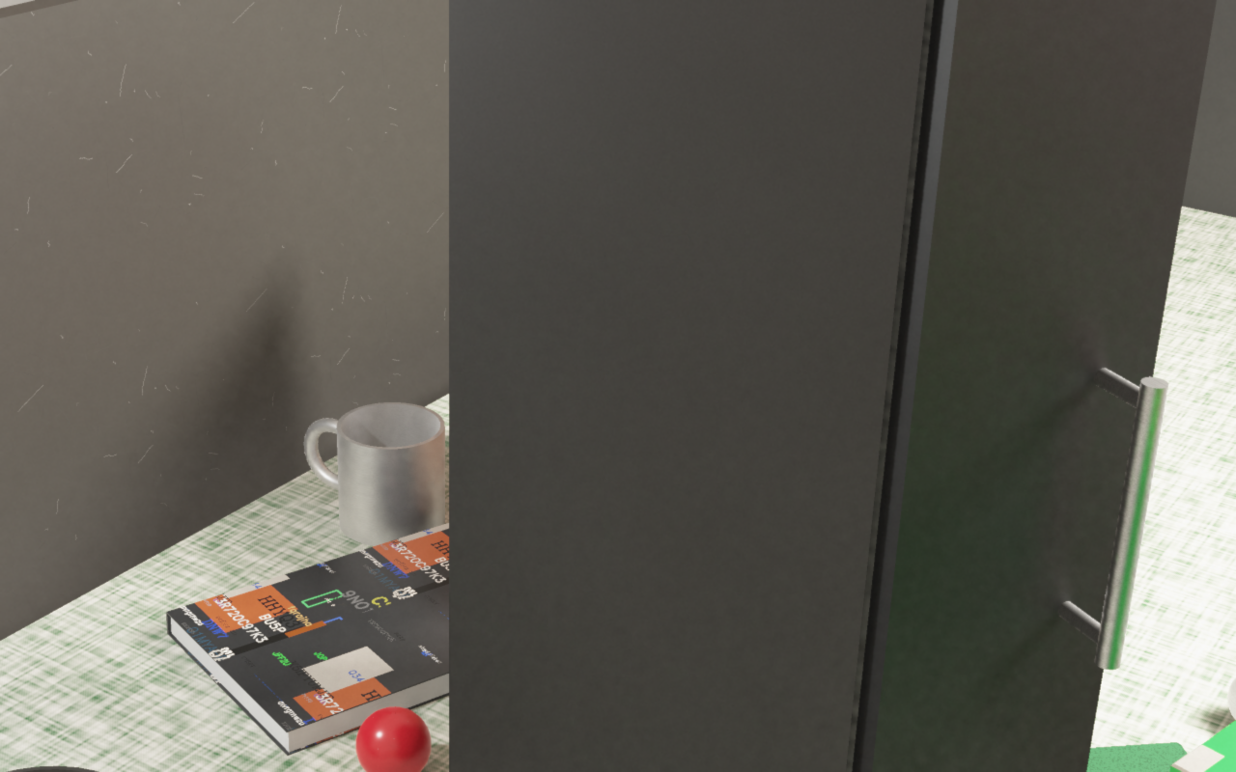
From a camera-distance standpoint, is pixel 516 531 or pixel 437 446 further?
pixel 437 446

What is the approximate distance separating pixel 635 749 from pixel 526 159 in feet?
0.908

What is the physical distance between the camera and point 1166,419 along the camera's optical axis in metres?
1.574

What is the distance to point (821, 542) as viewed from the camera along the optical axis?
0.790 meters

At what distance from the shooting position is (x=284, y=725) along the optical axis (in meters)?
1.107

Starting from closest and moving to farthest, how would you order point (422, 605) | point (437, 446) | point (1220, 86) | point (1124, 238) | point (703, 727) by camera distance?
point (1124, 238)
point (703, 727)
point (422, 605)
point (437, 446)
point (1220, 86)

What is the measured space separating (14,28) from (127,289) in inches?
8.35

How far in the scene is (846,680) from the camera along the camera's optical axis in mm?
809

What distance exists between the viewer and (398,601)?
1236 millimetres

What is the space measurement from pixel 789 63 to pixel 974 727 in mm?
309

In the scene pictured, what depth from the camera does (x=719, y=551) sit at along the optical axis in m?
0.812

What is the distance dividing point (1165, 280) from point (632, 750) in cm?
31.5

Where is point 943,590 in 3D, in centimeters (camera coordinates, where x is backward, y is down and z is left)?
(-79.4, 8.5, -13.5)

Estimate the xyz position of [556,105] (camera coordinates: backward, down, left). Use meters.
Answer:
(-0.767, -0.112, 0.025)

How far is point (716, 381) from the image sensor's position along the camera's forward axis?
0.783 metres

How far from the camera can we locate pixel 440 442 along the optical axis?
1.329 meters

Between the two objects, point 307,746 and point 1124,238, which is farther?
point 307,746
